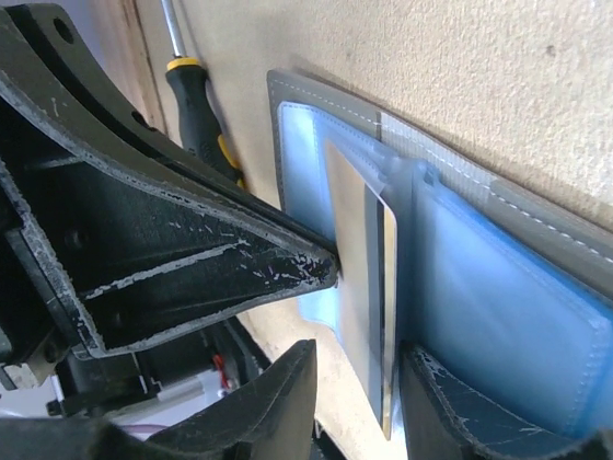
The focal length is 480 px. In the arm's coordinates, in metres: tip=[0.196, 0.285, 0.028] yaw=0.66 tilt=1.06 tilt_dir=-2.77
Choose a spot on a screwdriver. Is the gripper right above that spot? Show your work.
Screwdriver: pixel (187, 76)
Spot straight below the gripper: (372, 347)
Gap right in the picture ≈ -0.176 m
Gap up in the picture ≈ 0.056 m
Picture right, in the arm's axes = (cos(yaw), sin(yaw)) = (cos(0.66), sin(0.66)) = (0.790, 0.613)
Picture up, in the arm's axes = (-sin(yaw), cos(yaw)) = (-0.613, 0.790)
Move = gap right × picture right + gap up × picture up = -0.176 × (0.790, 0.613) + 0.056 × (-0.613, 0.790) = (-0.173, -0.064) m
New position = tip + move = (0.196, 0.285) + (-0.173, -0.064) = (0.023, 0.221) m
Length of the move = √((-0.173)² + (-0.064)²) = 0.184 m
Lined up (within 0.02 m)? 0.184 ≥ 0.02, so no
